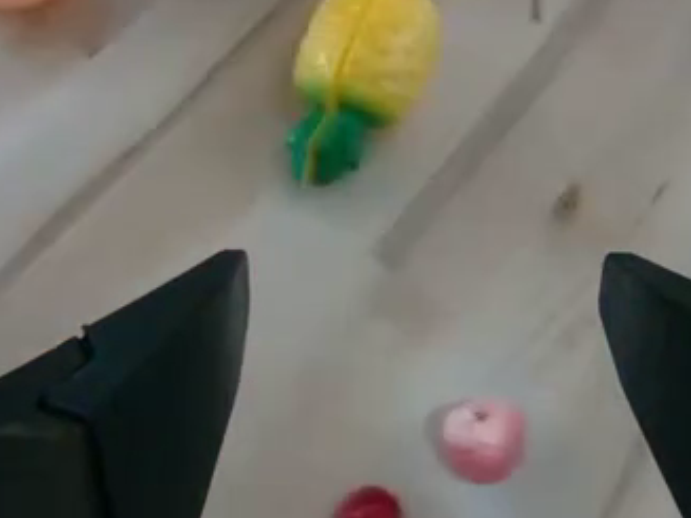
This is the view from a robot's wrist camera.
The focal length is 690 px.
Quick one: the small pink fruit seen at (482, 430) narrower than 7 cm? Yes
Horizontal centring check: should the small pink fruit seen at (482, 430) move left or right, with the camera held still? Left
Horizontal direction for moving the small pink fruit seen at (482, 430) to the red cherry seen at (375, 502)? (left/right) Left
